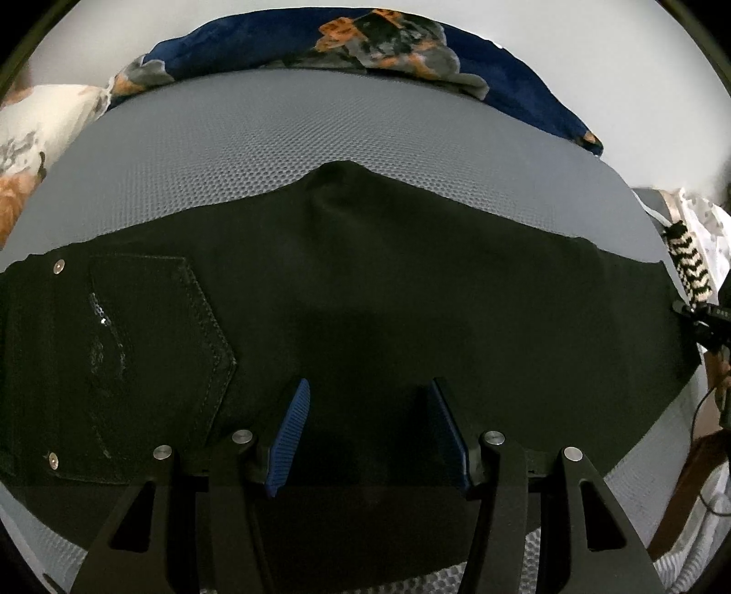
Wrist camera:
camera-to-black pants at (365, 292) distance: 0.140 m
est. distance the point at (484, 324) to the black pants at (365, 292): 0.068 m
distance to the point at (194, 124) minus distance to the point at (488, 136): -0.077 m
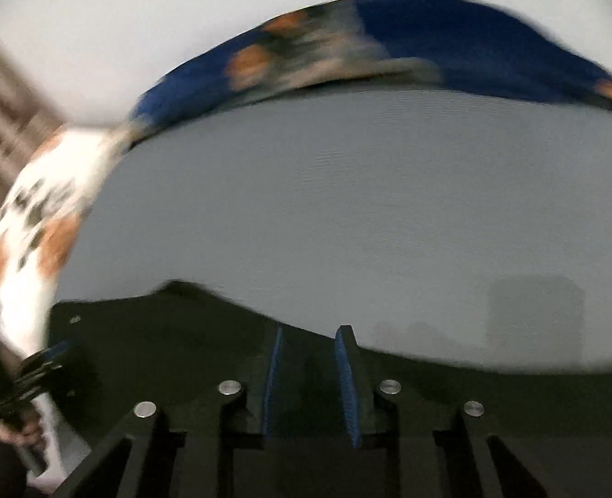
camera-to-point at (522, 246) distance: 0.175 m
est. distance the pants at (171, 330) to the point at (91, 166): 0.565 m
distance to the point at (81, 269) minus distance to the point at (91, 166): -0.112 m
